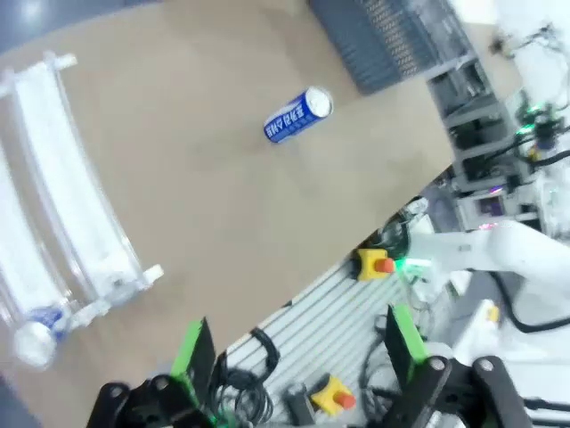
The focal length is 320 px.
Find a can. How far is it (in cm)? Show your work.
Location: (299, 114)
Edge pixels: (288, 101), (306, 127)
Size in the image = √((306 - 288)² + (127 - 101)²) = 32 px
True size ≈ 4.9 cm
Distance = focal length · true size / size in the image = 320 · 4.9 / 32 = 49.0 cm
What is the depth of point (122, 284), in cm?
39.9
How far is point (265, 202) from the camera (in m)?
0.544
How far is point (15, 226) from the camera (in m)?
0.326
